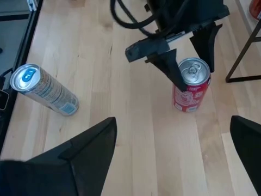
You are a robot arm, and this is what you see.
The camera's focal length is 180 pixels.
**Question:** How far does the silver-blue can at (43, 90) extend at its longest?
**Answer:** 13.9 centimetres

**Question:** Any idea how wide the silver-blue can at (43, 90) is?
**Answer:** 5.0 centimetres

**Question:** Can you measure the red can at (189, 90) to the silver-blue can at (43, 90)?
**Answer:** 24.9 centimetres

